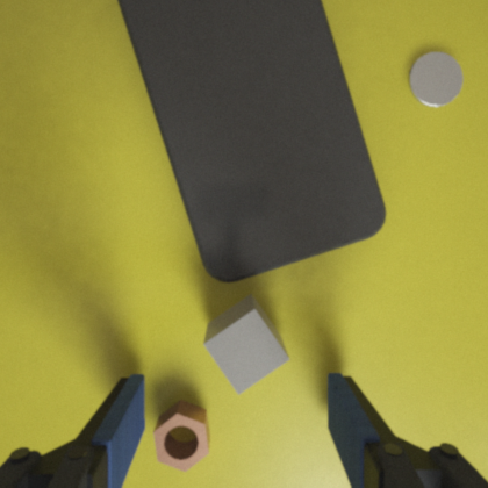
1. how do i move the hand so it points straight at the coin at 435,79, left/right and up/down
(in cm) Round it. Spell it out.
eight centimetres right / thirteen centimetres up
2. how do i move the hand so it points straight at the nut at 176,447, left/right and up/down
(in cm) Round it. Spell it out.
two centimetres left / two centimetres down
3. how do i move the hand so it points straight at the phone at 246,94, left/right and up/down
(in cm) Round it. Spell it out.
zero centimetres right / twelve centimetres up
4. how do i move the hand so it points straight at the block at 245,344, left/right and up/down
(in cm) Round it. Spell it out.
zero centimetres right / three centimetres up
